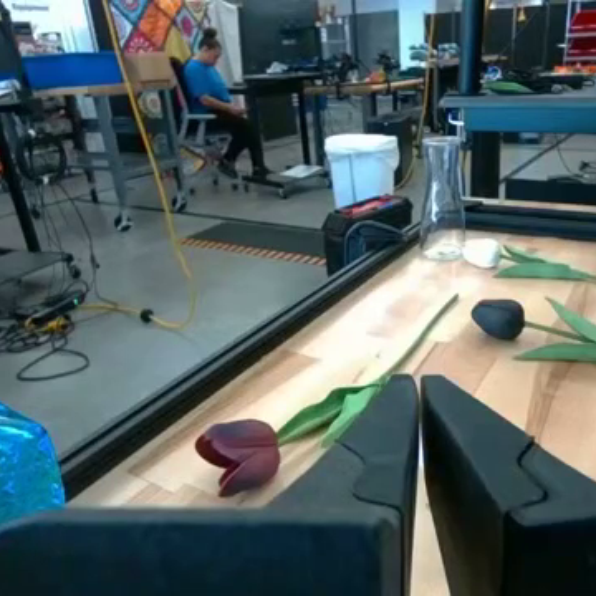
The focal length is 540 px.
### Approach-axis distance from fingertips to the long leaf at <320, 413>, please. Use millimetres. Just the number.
231

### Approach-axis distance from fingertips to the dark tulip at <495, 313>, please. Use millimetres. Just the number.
338

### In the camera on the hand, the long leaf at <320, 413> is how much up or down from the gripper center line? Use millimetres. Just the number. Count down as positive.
+145

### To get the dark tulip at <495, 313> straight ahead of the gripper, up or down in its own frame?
down

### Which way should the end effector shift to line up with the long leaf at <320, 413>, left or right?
left

